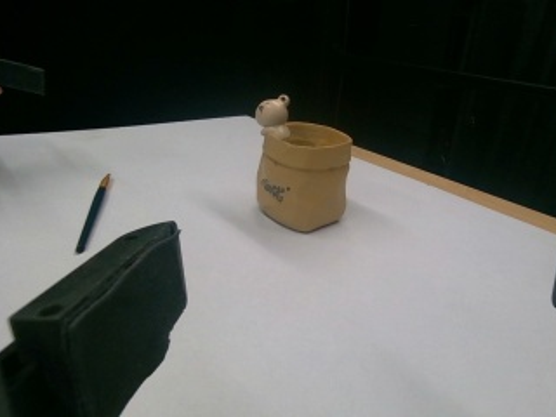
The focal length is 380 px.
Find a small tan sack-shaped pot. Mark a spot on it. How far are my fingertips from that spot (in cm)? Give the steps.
Where the fingertips would meet: at (362, 230), depth ≈ 11.2 cm
Small tan sack-shaped pot: at (304, 164), depth ≈ 29.9 cm
Forward = object depth − fingertip depth = 29.9 − 11.2 = 18.7 cm
Right of the fingertips ≈ -3.1 cm
Down from the fingertips ≈ -4.1 cm
Straight-line distance = √(forward² + right² + down²) = √(18.7² + (-3.1)² + (-4.1)²) = 19.4 cm
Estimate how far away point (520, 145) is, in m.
1.885
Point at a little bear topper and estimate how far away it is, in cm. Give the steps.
Location: (270, 115)
Opposite edges: (272, 99), (272, 136)
Apparent span = 136 − 99 = 37 px
True span ≈ 3.0 cm
Depth = focal length × true span / apparent span = 380 × 3.0 / 37 = 30.8 cm
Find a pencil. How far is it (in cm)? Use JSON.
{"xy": [96, 204], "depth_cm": 33.0}
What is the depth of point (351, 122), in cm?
164.5
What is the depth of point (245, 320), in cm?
22.4
